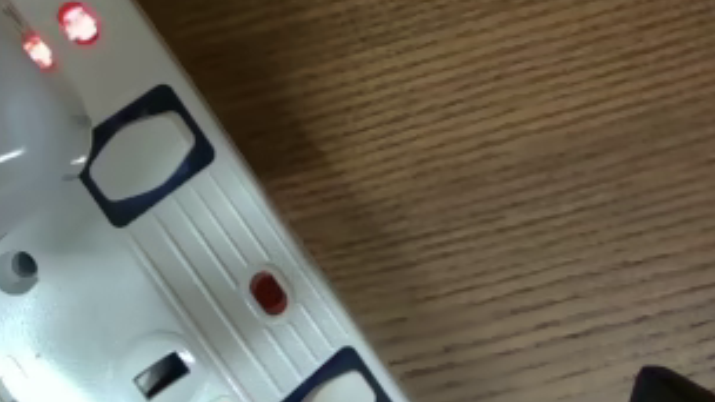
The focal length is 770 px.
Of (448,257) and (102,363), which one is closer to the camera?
(102,363)

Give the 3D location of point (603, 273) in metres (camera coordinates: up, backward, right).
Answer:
(-0.014, -0.160, 0.048)

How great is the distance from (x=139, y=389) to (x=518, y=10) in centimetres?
9.7

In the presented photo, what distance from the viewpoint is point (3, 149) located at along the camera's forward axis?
0.283ft

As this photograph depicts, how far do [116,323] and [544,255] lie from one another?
8.4 cm

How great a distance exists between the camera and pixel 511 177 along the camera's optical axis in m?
0.15

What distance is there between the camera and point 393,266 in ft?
0.50

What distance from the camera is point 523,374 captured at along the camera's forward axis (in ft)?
0.53

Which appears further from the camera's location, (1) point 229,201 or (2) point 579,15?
(2) point 579,15

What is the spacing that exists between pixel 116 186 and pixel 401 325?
0.06 meters

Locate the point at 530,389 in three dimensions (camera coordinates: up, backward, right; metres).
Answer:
(-0.037, -0.161, 0.033)

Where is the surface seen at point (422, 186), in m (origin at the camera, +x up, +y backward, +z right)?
(0.003, -0.151, 0.012)

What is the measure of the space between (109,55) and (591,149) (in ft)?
0.31

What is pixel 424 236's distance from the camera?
0.15m

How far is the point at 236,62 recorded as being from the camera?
14.1 cm

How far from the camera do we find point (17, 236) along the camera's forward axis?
0.12m

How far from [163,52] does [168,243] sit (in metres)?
0.03

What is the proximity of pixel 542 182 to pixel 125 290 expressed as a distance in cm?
8.2

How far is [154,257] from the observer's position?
0.398 feet

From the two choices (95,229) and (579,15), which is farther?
(579,15)

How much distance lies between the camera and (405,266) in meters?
0.15
